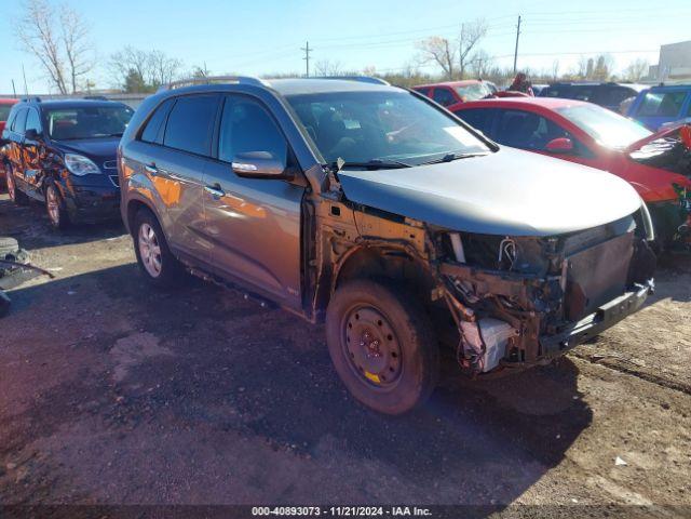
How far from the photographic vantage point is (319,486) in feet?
8.97

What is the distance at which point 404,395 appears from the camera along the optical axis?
10.1 ft

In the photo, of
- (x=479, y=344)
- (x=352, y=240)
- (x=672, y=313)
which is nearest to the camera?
(x=479, y=344)

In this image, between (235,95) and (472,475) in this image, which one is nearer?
(472,475)

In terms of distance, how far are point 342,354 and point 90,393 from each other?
1.77 meters

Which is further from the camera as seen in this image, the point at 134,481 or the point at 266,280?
the point at 266,280

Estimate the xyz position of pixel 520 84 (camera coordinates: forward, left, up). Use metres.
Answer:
(12.81, -4.20, 4.17)

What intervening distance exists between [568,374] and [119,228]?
7101 mm

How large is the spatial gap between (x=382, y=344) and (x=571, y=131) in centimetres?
408

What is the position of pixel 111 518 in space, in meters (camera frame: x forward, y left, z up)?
(2.56, 1.12, -1.24)

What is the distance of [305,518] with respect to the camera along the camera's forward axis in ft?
8.36

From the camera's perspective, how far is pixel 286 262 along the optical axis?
144 inches

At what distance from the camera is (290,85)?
4.06 metres

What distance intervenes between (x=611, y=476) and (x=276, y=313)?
301 centimetres

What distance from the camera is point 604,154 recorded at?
5.64 m

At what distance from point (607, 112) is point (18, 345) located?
687 centimetres

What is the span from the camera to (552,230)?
104 inches

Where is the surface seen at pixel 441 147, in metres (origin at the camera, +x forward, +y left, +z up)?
(3.98, -0.71, 0.83)

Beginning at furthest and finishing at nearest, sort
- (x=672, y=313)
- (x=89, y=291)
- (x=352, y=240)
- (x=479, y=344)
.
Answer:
(x=89, y=291) → (x=672, y=313) → (x=352, y=240) → (x=479, y=344)

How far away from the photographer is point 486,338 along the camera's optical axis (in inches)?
105

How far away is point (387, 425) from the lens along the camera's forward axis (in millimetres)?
3207

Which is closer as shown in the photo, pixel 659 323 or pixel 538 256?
pixel 538 256

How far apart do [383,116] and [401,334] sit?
1861mm
